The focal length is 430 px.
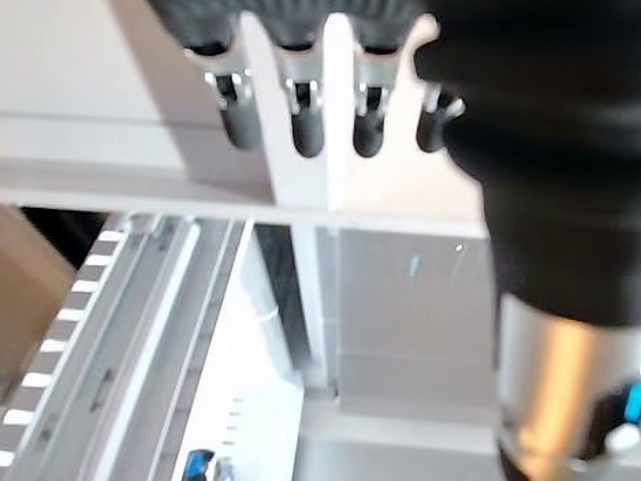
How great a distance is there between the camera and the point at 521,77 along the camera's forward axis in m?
0.066

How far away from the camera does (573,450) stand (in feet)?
0.323

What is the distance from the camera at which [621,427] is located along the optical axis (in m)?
0.090

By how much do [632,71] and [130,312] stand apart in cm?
60.5

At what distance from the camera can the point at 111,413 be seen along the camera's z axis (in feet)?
1.582

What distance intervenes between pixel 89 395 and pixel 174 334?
0.359 ft

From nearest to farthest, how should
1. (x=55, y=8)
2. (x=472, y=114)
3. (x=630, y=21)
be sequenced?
(x=630, y=21)
(x=472, y=114)
(x=55, y=8)

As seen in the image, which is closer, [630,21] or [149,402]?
[630,21]

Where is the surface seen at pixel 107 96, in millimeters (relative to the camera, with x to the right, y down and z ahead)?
(-215, -145, 482)

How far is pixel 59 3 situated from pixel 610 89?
493 mm

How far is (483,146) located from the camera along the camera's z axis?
0.077 meters

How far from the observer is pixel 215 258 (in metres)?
0.621

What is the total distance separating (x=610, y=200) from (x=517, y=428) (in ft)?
0.251

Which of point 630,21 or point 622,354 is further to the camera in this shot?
point 622,354

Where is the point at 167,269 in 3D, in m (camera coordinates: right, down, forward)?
(-0.202, 0.041, 0.599)

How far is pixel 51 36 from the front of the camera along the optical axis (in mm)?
453

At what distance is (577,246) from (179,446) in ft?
1.625

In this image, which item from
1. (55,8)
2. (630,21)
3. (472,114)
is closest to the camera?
(630,21)

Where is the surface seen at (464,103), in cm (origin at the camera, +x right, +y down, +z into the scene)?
(2.6, -2.5, 7.8)

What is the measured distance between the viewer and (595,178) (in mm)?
68

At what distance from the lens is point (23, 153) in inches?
22.30

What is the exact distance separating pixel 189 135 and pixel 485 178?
461mm

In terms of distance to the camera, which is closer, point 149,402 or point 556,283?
point 556,283
